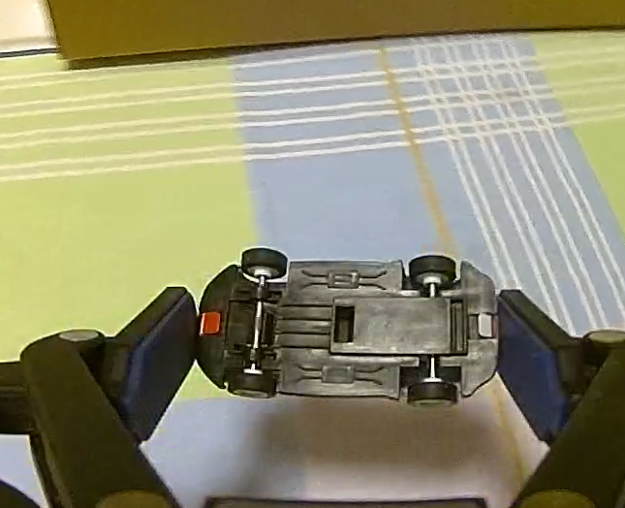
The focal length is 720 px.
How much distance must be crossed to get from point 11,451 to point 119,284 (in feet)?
0.240

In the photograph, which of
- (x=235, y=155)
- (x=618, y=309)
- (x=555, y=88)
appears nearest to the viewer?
(x=618, y=309)

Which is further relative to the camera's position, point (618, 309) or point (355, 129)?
point (355, 129)

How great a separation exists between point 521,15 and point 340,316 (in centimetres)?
23.2

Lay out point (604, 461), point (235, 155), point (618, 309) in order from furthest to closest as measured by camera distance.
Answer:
point (235, 155)
point (618, 309)
point (604, 461)

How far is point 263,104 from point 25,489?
0.183m

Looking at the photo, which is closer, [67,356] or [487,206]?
[67,356]

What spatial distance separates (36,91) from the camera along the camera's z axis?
298 mm

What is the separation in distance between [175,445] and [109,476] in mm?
164

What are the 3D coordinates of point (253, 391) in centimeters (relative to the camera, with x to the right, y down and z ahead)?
(-1.2, 2.9, 14.8)

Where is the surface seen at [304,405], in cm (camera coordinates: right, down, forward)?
(-0.3, 5.1, 23.9)

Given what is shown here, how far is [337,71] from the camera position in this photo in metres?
0.316

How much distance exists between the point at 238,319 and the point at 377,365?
0.030 metres

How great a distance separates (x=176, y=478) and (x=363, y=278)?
0.365ft

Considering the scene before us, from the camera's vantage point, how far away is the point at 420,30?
12.64 inches

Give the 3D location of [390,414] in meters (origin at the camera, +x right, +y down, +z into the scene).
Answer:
(0.025, 0.054, 0.238)

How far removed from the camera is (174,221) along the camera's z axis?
0.271m

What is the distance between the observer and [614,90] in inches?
12.59

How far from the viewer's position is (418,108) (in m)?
0.308

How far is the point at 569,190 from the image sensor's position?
290 mm

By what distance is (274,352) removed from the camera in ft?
0.488

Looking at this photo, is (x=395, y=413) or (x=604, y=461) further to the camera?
(x=395, y=413)

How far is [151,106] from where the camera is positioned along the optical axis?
300 mm
